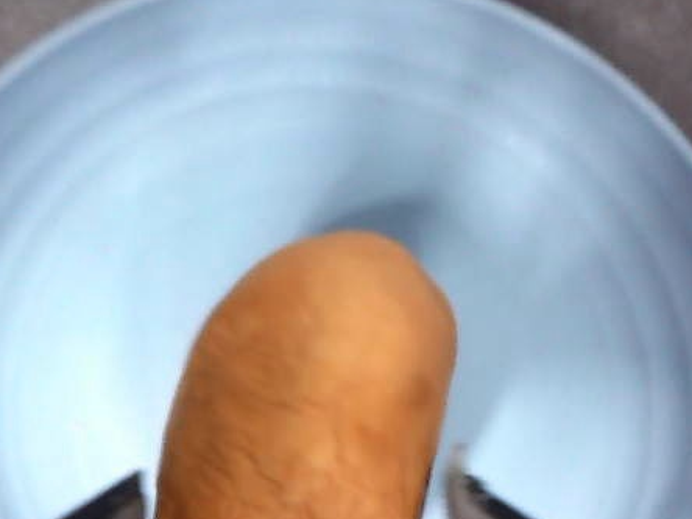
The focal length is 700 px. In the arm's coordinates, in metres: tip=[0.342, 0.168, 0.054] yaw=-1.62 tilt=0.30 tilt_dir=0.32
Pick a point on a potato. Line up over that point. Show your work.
Potato: pixel (303, 466)
Going straight down, the gripper lands at: (298, 488)
Error right in the image ≈ 0.003 m
Error up in the image ≈ 0.009 m
Image right, in the arm's axes = (cos(yaw), sin(yaw)) = (cos(-1.62), sin(-1.62)) = (-0.049, -0.999)
Image up, in the arm's axes = (-sin(yaw), cos(yaw)) = (0.999, -0.049)
Move = error right × image right + error up × image up = 0.003 × (-0.049, -0.999) + 0.009 × (0.999, -0.049) = (0.009, -0.003) m
New position = tip + move = (0.342, 0.168) + (0.009, -0.003) = (0.351, 0.165) m
Length of the move = √(0.009² + (-0.003)²) = 0.009 m
Lined up to begin with (within 0.02 m)? 0.009 < 0.02, so yes
